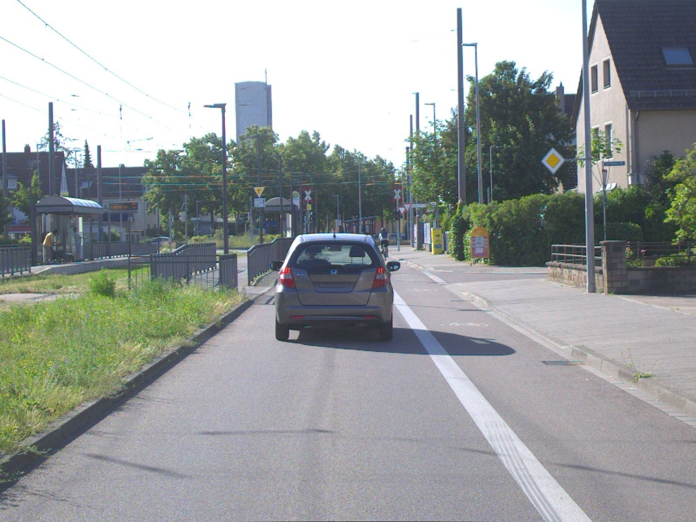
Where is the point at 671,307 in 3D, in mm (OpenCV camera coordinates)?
(5549, 792, 25526)

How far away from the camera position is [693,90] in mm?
56922

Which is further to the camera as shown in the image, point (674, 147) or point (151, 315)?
point (674, 147)

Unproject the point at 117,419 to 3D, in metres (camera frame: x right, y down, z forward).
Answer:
(-1.88, 1.29, 12.22)

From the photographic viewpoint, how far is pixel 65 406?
477 inches

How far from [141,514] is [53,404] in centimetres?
401

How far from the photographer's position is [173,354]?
57.0 feet

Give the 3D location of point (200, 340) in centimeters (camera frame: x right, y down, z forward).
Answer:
(-190, 101, 1918)

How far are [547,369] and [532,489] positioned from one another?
317 inches

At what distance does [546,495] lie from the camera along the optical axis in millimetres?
8803

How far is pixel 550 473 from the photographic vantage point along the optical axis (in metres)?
9.72

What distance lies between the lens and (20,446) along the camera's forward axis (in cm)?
982

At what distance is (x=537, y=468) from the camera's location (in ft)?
32.7

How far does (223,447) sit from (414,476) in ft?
5.95

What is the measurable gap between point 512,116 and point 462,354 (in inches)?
2186

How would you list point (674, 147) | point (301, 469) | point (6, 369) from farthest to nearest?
point (674, 147)
point (6, 369)
point (301, 469)

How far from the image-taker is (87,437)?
11066 mm

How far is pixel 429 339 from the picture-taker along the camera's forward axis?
21.2 metres

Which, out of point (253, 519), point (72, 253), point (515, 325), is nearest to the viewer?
point (253, 519)

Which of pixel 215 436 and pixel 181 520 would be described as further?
pixel 215 436

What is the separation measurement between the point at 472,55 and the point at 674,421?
173ft

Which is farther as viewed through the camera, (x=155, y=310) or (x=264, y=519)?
(x=155, y=310)

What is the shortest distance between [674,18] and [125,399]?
1987 inches
